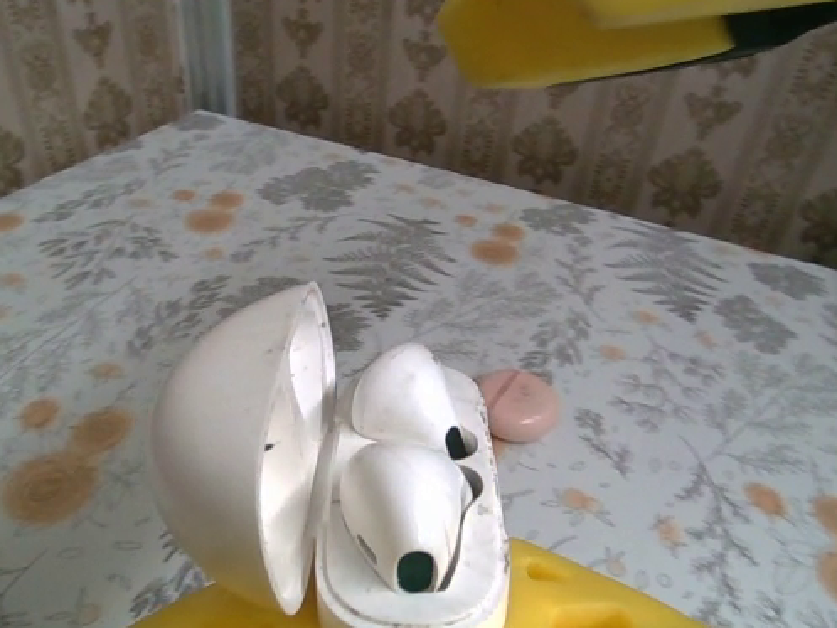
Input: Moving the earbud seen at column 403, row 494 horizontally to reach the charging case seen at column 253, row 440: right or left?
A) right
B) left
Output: B
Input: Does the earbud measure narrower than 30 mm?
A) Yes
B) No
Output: A
